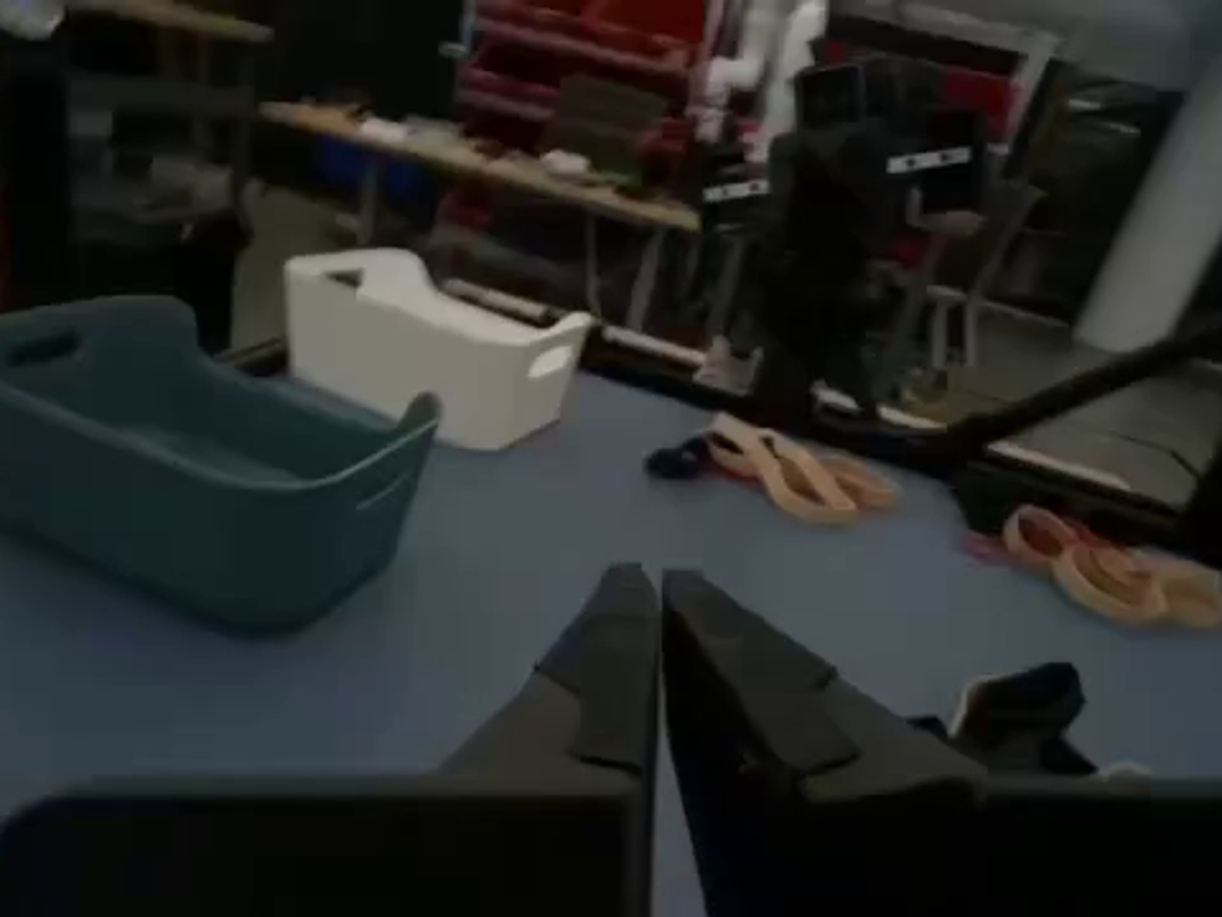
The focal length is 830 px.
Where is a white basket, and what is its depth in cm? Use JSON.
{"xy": [390, 342], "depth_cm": 54.7}
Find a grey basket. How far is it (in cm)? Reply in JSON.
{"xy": [182, 469], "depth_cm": 30.4}
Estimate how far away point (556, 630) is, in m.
0.388
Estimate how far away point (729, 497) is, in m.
0.560
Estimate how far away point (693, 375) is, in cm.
76.7
